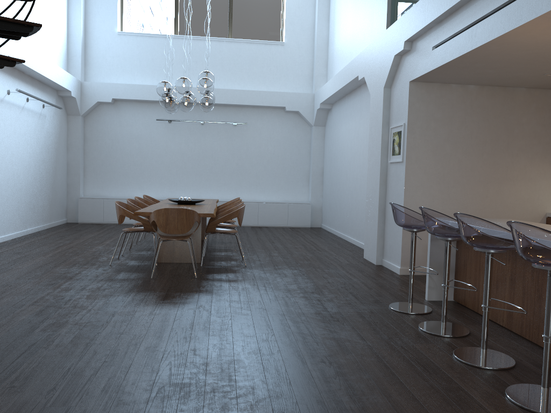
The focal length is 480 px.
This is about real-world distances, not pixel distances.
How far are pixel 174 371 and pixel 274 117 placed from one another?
9748 mm

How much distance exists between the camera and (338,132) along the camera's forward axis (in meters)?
10.6

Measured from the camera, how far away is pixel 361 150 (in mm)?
8829

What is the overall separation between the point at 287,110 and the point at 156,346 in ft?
30.2

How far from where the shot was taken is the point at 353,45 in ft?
31.2

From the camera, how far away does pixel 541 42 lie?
429 cm

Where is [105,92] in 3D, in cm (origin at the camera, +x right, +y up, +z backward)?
(-404, 271, -1133)

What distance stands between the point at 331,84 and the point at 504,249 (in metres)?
7.53

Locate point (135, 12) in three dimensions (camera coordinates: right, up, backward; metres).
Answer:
(-3.50, 4.85, -11.90)

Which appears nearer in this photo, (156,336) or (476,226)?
(476,226)

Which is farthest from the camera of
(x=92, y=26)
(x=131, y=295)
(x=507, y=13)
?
(x=92, y=26)

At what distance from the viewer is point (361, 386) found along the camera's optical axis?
2.82 meters

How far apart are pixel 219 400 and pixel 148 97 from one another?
9.98 meters

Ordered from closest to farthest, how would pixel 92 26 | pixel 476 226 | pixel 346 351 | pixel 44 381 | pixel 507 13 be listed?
1. pixel 44 381
2. pixel 476 226
3. pixel 346 351
4. pixel 507 13
5. pixel 92 26

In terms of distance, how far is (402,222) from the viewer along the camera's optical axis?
14.5 ft

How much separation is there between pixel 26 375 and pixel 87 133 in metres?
9.74

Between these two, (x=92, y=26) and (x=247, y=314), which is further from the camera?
(x=92, y=26)

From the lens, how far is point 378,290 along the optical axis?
5326mm

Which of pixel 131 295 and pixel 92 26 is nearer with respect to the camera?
pixel 131 295

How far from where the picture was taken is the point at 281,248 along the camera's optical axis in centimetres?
824

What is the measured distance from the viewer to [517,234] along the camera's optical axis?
264 centimetres

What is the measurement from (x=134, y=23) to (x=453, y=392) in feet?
38.3

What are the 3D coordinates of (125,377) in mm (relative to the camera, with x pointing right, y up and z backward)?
(-891, -1019, -2837)
